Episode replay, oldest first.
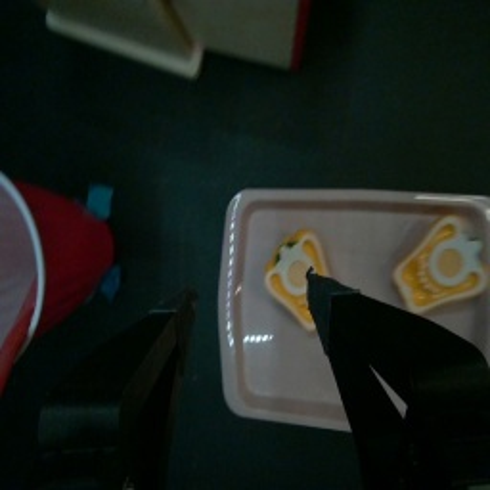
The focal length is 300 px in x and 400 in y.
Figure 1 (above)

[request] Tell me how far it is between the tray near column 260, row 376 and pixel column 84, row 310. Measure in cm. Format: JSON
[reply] {"value_cm": 17.6}
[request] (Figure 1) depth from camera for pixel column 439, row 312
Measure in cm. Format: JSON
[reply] {"value_cm": 24.3}
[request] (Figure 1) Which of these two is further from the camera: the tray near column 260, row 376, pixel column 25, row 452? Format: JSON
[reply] {"value": "pixel column 25, row 452"}
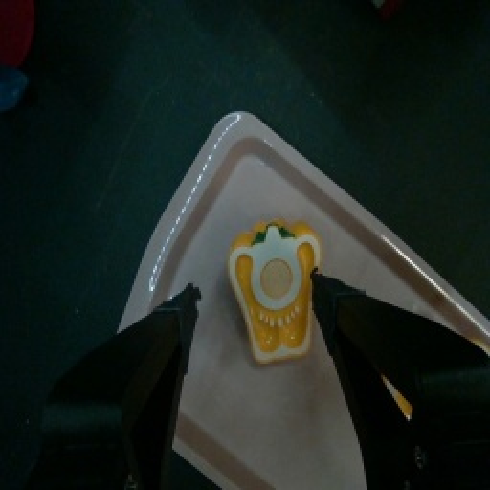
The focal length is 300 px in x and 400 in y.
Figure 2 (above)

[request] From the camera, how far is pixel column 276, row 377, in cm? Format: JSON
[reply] {"value_cm": 18.5}
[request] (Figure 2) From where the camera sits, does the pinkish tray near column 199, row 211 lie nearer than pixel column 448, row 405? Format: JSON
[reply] {"value": false}
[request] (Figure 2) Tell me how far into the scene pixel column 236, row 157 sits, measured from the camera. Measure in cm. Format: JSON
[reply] {"value_cm": 17.4}
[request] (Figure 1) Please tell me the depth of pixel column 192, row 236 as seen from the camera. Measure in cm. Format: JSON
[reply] {"value_cm": 26.9}
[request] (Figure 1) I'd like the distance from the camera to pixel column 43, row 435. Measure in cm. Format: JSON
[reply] {"value_cm": 6.9}
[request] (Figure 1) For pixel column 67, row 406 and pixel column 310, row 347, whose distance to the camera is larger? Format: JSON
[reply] {"value": "pixel column 310, row 347"}
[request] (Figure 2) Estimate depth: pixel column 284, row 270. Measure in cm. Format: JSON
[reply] {"value_cm": 15.6}
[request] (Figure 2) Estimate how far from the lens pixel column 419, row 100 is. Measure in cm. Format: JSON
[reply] {"value_cm": 17.2}
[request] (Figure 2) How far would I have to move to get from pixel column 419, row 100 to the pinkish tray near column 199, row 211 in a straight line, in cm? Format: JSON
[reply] {"value_cm": 13.6}
